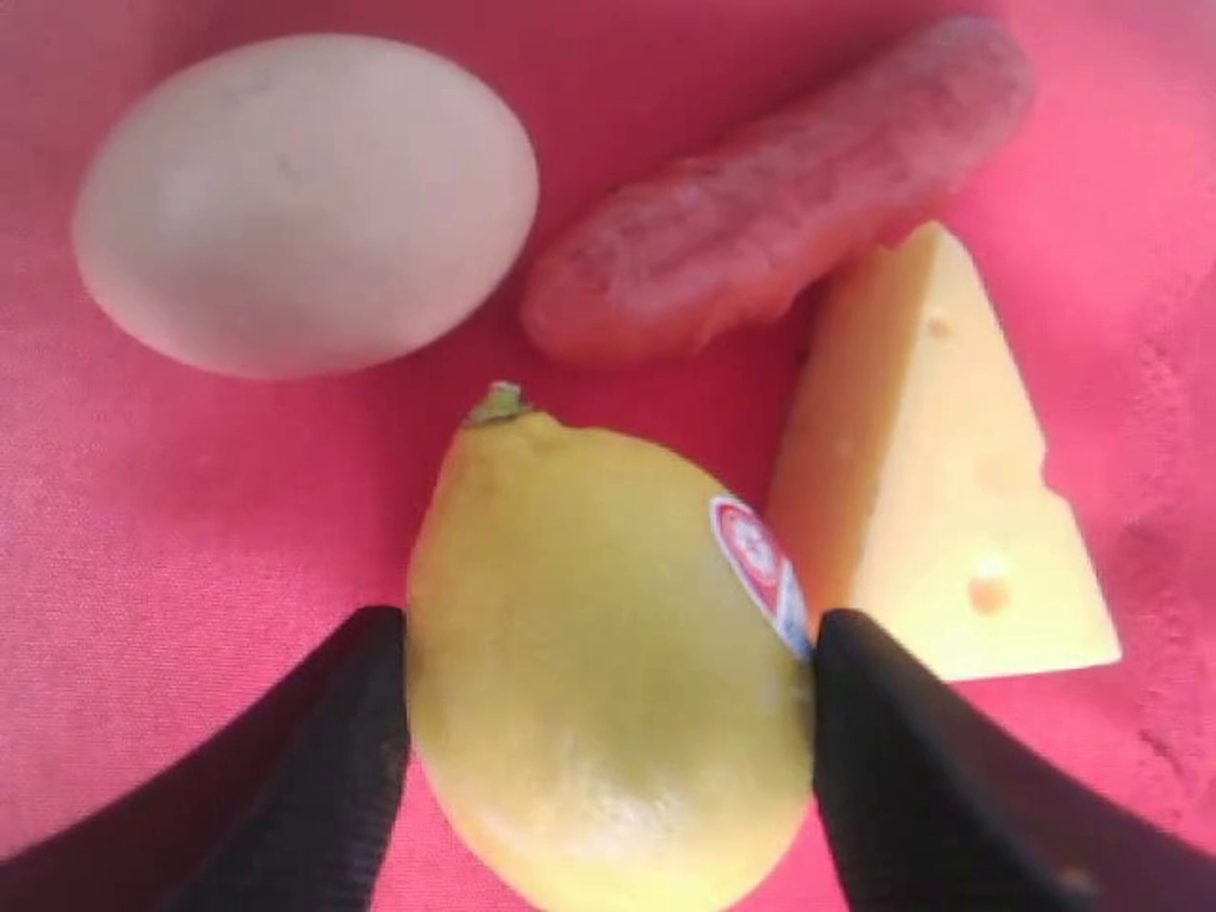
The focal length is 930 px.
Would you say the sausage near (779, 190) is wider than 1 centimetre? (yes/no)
Yes.
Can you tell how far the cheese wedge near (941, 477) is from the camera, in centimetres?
13.6 centimetres.
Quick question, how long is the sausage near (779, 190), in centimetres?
8.9 centimetres.
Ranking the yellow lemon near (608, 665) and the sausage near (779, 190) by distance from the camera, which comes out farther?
The sausage.
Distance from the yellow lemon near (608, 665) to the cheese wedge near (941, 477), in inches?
2.5 inches.
